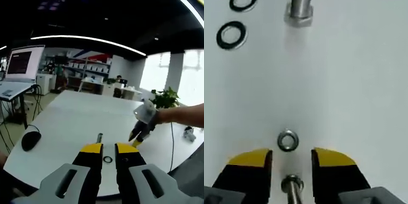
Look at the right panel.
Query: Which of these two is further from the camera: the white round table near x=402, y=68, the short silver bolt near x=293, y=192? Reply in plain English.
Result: I think the white round table.
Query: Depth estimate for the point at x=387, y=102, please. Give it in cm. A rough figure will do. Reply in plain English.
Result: The depth is 17 cm.
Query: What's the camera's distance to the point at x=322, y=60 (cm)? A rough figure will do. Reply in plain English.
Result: I'd estimate 17 cm.
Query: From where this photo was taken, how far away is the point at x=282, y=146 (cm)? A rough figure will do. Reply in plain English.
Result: 15 cm or so.
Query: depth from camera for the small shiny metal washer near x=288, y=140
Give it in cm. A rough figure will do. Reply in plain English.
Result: Its depth is about 15 cm.
